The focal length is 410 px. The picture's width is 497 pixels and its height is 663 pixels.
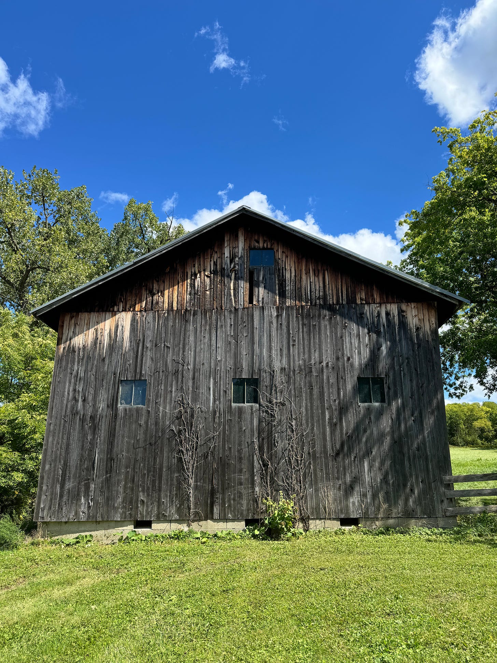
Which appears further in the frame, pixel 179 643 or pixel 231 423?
pixel 231 423

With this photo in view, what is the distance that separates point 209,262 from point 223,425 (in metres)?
4.44

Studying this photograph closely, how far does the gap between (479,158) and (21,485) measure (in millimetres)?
23645

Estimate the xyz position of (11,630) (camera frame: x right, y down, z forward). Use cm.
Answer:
(-329, 414, 566)

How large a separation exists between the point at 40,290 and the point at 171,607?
2345 centimetres

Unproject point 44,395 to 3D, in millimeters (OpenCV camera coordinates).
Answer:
(-8933, 2791, 17859)

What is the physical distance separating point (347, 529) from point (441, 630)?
4.80 metres

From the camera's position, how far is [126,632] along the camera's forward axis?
17.4 feet

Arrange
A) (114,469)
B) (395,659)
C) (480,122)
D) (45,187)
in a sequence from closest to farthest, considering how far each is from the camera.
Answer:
1. (395,659)
2. (114,469)
3. (480,122)
4. (45,187)

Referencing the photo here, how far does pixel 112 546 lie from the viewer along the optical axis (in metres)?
9.45

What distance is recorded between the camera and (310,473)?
10.1 metres

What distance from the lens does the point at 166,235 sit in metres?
31.7

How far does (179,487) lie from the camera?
1013cm

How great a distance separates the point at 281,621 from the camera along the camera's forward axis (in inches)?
211

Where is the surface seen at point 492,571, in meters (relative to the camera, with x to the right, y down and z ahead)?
(4.07, 3.99, 6.81)

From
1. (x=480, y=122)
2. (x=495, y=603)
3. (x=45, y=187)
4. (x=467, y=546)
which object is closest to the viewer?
(x=495, y=603)

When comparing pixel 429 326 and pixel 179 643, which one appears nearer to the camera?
pixel 179 643

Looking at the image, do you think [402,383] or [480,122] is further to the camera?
[480,122]

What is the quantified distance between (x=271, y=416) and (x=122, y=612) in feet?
17.9

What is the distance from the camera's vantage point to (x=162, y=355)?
10.9m

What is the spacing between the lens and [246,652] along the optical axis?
4.77m

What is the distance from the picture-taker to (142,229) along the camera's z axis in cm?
3195

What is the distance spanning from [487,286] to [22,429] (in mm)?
19494
